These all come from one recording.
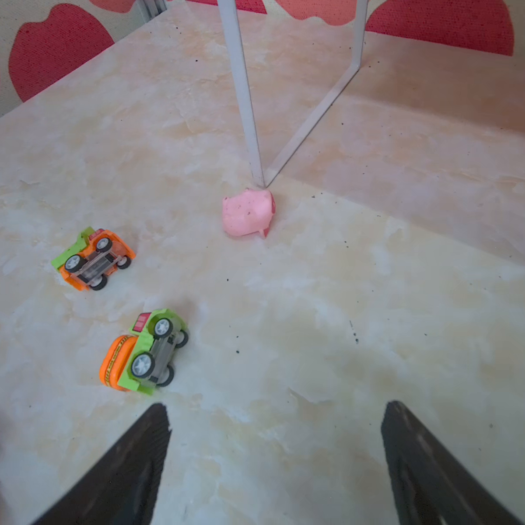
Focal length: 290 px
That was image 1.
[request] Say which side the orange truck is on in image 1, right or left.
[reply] left
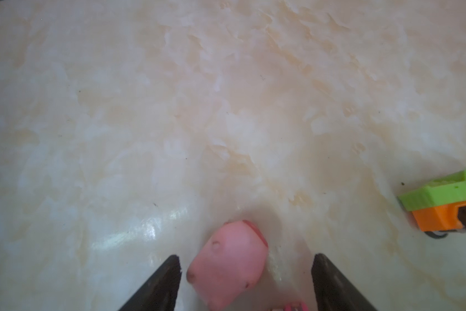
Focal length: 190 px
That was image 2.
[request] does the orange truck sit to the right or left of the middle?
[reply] right
